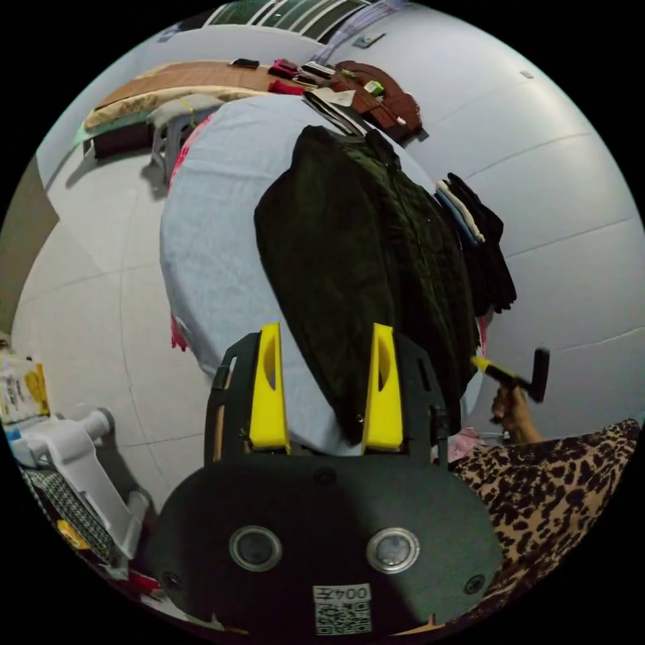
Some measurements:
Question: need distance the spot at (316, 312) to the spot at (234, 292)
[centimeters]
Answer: Approximately 9.6 centimetres

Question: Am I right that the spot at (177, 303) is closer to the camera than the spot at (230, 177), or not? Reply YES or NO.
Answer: YES

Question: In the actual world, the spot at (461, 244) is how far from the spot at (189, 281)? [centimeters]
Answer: Approximately 90.0 centimetres

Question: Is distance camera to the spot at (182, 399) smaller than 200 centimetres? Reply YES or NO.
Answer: YES

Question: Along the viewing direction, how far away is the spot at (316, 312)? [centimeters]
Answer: Approximately 22.3 centimetres

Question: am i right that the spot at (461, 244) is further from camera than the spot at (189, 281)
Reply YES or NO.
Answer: YES

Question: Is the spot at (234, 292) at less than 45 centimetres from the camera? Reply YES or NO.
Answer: YES

